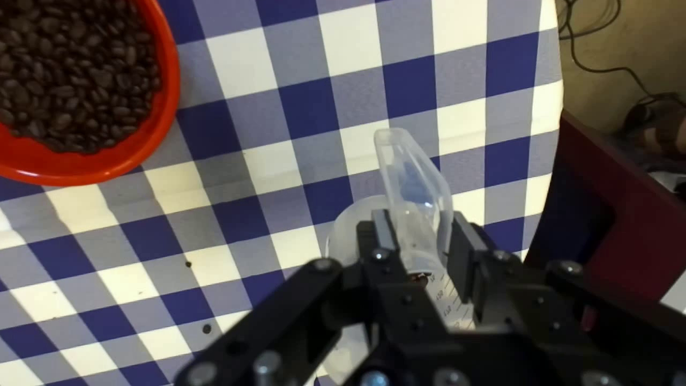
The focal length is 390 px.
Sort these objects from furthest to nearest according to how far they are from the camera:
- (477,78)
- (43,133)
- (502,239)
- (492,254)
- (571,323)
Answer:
(502,239)
(477,78)
(43,133)
(492,254)
(571,323)

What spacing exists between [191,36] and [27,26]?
3.82 inches

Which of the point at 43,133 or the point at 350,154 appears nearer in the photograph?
the point at 43,133

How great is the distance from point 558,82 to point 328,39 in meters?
0.20

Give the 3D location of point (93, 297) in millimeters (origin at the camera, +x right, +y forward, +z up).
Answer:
(-245, 387, -102)

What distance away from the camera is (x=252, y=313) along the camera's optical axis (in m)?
0.10

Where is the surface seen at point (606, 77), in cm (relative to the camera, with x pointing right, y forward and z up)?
(77.9, 116.1, 34.3)

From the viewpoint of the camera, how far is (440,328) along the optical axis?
0.294ft

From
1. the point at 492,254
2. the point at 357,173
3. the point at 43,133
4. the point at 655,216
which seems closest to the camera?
the point at 492,254

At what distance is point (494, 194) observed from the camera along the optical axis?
0.38 meters

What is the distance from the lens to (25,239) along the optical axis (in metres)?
0.35

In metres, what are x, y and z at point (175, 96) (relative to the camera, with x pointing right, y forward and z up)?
(-0.105, 0.247, 0.061)

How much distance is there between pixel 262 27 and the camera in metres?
0.28

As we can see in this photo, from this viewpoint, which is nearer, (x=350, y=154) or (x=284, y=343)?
(x=284, y=343)

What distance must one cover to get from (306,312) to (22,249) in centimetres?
37.4

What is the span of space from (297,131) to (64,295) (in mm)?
282

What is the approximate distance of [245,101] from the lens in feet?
1.01

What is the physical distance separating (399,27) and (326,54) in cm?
5.8

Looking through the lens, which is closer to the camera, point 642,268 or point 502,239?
point 502,239

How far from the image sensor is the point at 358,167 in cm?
34.8

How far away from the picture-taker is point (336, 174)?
1.145 feet

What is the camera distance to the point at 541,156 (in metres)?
0.36

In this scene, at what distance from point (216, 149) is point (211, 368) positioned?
0.865 ft
